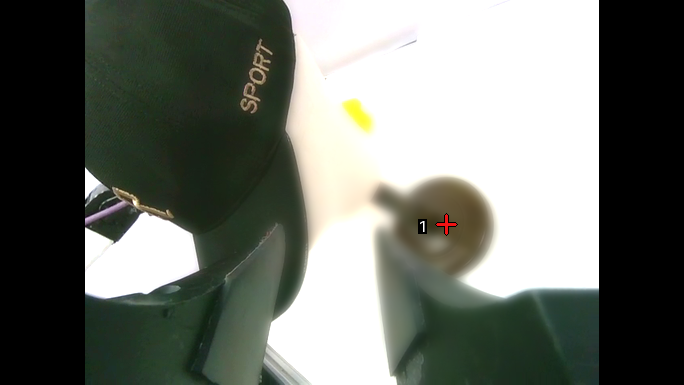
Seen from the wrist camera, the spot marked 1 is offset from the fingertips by 15.2 cm to the right.
